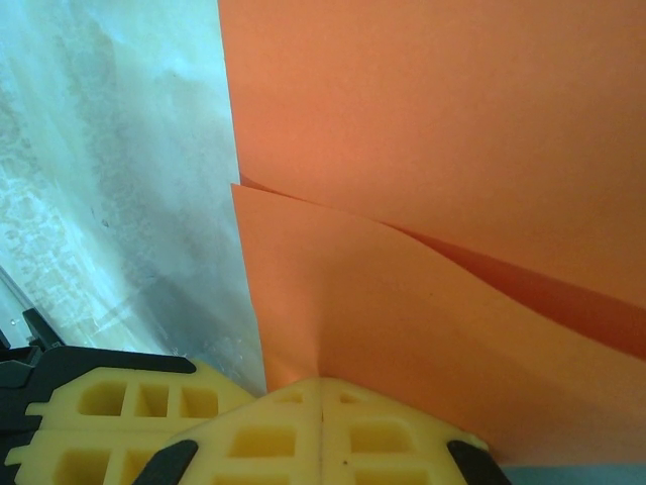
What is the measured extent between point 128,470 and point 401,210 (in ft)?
0.267

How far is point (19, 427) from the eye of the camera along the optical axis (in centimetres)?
8.4

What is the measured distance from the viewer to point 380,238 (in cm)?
6.5

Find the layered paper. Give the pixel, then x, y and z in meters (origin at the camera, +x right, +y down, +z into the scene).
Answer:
[434, 152], at (0.015, -0.013, 0.053)

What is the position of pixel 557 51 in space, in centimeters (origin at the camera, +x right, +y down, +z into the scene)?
(2.5, -2.1, 4.1)

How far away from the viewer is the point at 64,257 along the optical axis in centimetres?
21.8

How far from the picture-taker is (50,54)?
124 mm

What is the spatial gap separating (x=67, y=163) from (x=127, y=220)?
0.046 metres

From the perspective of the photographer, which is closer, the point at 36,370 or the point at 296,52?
the point at 296,52

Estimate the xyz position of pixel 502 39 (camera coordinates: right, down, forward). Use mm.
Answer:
(20, -23, 44)

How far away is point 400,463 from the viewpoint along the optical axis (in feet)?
0.187

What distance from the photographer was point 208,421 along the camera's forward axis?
0.227 feet

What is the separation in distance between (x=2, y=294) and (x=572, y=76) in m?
0.706

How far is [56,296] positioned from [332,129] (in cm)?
30.0

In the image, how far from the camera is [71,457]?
0.271 feet

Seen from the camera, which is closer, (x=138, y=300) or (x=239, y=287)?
(x=239, y=287)

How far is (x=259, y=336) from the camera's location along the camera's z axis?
0.104 m

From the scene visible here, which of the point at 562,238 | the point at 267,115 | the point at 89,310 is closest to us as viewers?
the point at 562,238
